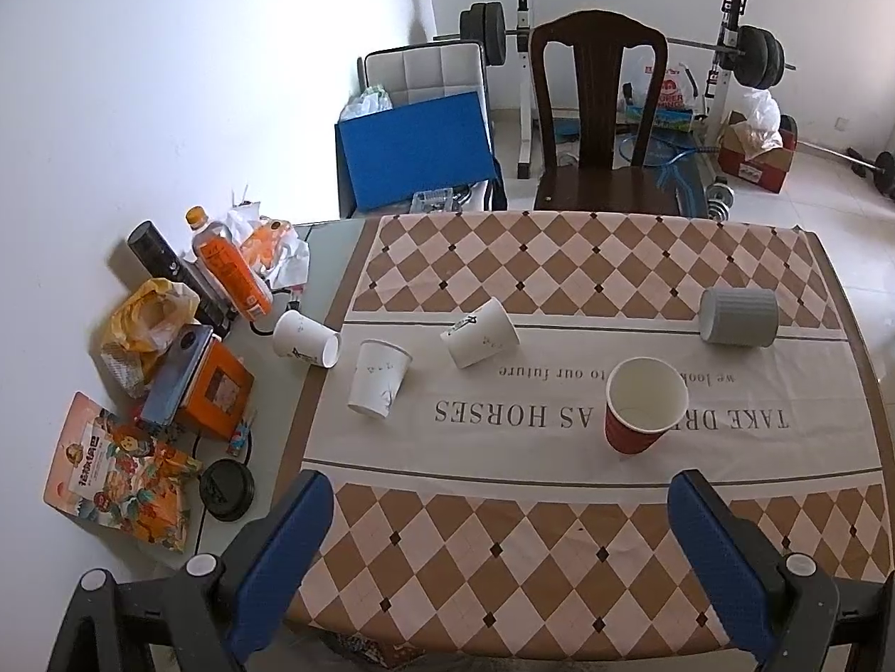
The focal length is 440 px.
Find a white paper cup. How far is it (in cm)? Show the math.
Pixel: (381, 362)
Endpoints: (365, 414), (389, 343)
Span in the image = sqrt((389 - 365)^2 + (414 - 343)^2) = 75 px
Actual span: about 9.6 cm
Distance from the camera = focal length * actual span / span in the image = 440 * 9.6 / 75 = 56.3 cm
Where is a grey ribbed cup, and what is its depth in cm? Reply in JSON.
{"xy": [733, 314], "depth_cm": 53.2}
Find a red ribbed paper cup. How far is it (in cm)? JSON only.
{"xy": [646, 391], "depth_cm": 48.2}
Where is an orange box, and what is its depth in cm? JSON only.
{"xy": [765, 169], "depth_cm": 183.6}
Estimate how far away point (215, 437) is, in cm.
54.6
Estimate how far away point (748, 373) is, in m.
0.562
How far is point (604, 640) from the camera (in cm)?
39.8
